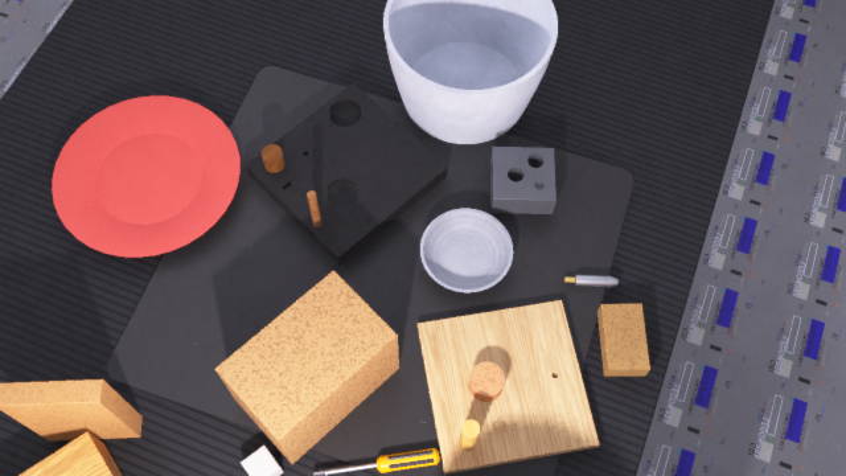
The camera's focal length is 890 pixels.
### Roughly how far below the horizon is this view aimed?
About 64°.

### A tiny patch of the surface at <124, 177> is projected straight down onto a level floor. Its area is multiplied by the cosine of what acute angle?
About 0°.

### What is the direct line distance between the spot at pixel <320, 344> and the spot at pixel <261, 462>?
About 12 centimetres.

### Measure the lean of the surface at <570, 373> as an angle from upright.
About 90°.

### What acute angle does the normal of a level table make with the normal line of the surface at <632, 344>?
About 0°.

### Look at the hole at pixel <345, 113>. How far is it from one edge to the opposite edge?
About 3 centimetres.

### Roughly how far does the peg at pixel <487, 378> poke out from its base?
About 2 centimetres.

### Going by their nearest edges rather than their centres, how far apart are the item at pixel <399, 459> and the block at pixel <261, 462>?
About 3 centimetres.

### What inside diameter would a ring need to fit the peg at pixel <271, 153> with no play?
About 2 centimetres.

